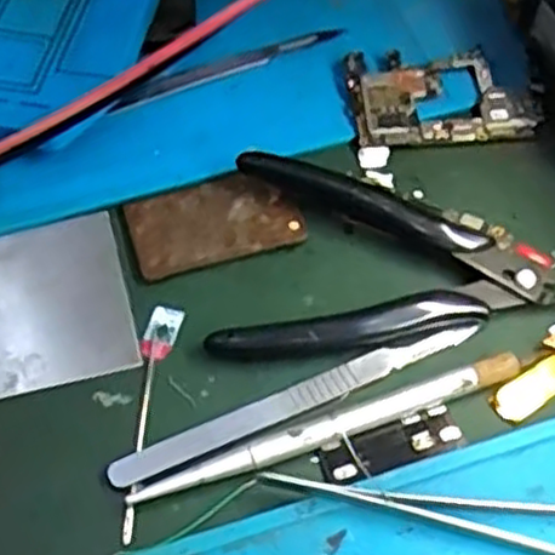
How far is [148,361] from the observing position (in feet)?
0.952

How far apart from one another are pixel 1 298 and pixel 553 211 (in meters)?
0.199

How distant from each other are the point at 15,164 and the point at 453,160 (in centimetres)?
16.4

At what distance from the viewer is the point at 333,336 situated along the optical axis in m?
0.288

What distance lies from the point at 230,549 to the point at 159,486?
0.029m

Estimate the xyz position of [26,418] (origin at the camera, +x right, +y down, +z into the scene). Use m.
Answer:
(-0.082, 0.046, 0.281)

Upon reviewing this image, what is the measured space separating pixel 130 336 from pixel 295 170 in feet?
0.283

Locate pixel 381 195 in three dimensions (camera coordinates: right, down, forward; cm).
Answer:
(3.7, -2.9, 31.9)

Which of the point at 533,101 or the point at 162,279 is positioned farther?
the point at 533,101

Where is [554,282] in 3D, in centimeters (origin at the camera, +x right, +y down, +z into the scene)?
(9.3, 0.2, 30.2)

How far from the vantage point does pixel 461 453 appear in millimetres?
269

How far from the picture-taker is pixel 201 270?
1.016 ft

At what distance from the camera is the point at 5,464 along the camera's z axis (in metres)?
0.269

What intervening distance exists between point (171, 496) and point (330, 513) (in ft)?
0.157

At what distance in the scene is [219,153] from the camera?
0.342m

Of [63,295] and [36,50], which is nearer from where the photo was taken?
[63,295]

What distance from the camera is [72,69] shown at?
335 millimetres

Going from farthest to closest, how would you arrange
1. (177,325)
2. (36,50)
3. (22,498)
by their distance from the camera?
1. (36,50)
2. (177,325)
3. (22,498)

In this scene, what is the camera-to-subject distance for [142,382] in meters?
0.287

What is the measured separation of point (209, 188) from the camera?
1.075 feet

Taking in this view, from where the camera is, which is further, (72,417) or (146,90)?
(146,90)

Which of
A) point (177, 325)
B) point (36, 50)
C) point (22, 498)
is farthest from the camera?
point (36, 50)

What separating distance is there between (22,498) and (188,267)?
0.318 feet
